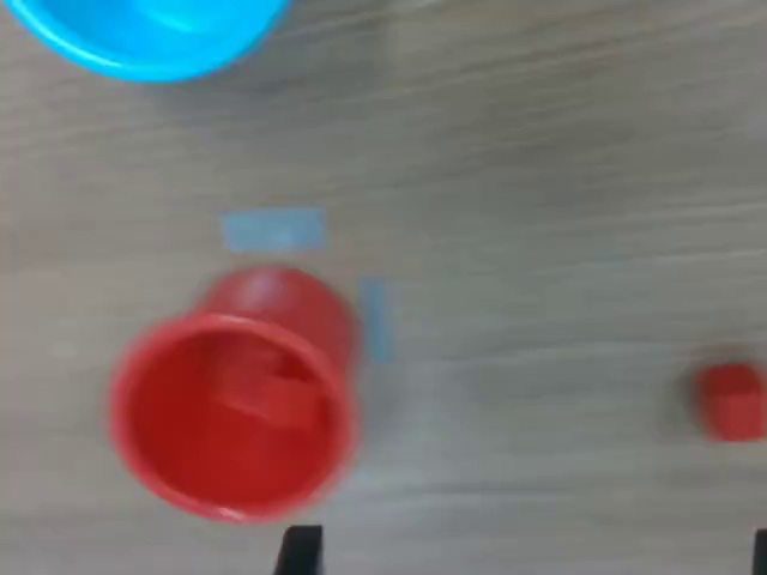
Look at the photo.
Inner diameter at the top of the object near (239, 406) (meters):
0.086 meters
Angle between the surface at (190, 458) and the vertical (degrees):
5°
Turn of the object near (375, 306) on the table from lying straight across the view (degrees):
85°
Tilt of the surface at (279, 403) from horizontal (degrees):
34°
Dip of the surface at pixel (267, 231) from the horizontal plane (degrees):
0°
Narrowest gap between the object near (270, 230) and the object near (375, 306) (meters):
0.023 meters
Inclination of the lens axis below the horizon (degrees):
65°
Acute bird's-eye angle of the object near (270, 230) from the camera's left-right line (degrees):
1°
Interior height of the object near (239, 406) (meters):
0.065 meters
